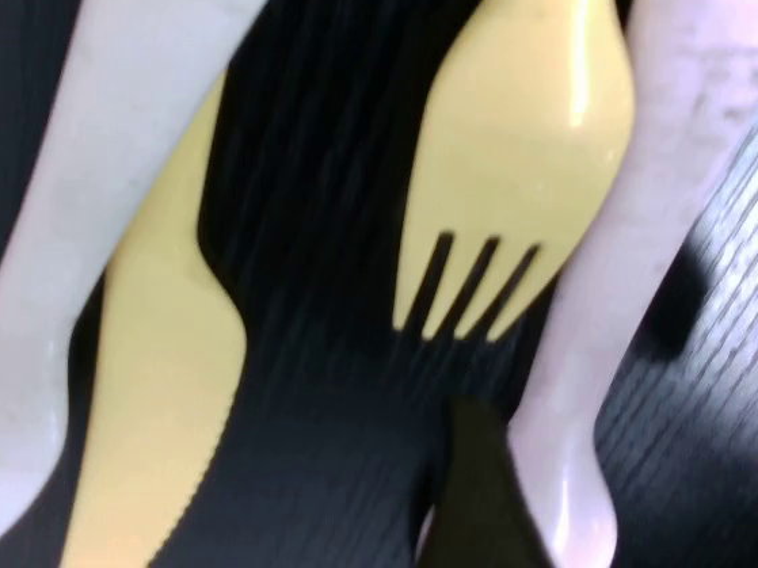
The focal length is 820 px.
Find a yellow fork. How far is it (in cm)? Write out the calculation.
Pixel: (530, 113)
Edge pixels: (426, 108), (625, 147)
Apparent size = sqrt((625 - 426)**2 + (147 - 108)**2) = 203 px
Actual size ~ 2.6 cm
Distance from the camera = focal length * actual size / apparent size = 820 * 2.6 / 203 = 10.5 cm
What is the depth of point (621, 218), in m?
0.112
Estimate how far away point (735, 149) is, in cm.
10.7
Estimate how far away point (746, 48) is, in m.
0.097
